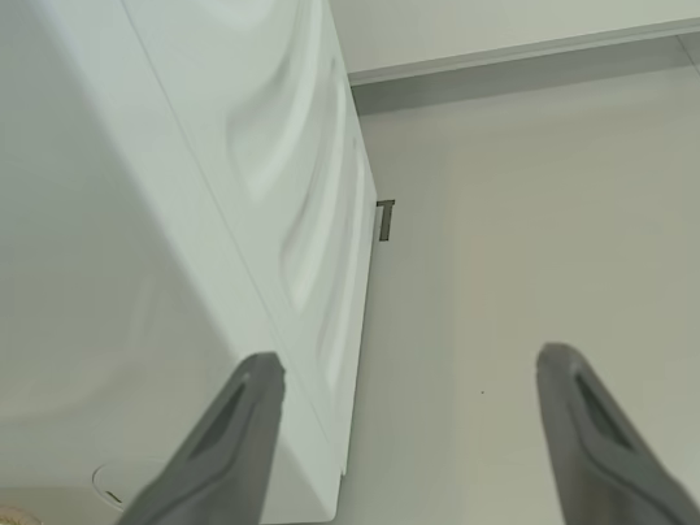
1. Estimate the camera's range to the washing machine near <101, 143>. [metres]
0.260 m
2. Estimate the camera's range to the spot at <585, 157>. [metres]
0.744 m
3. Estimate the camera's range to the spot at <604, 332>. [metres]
0.565 m
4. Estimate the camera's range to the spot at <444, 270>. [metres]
0.668 m
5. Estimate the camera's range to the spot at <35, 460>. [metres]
0.441 m
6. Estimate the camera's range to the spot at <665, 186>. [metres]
0.678 m
